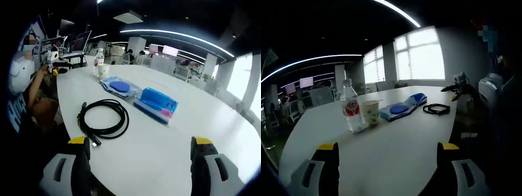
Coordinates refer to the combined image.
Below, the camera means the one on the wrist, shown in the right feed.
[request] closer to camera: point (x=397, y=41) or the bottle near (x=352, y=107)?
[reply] Closer: the bottle near (x=352, y=107)
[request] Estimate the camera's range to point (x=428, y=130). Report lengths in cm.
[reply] About 25.1cm from the camera.
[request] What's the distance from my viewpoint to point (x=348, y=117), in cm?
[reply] Maybe 24.8cm.
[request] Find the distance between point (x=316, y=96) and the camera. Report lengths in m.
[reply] 1.067m, roughly.
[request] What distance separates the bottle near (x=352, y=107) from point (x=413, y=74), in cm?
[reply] It comes to 278.9cm.
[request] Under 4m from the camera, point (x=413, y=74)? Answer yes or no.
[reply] yes
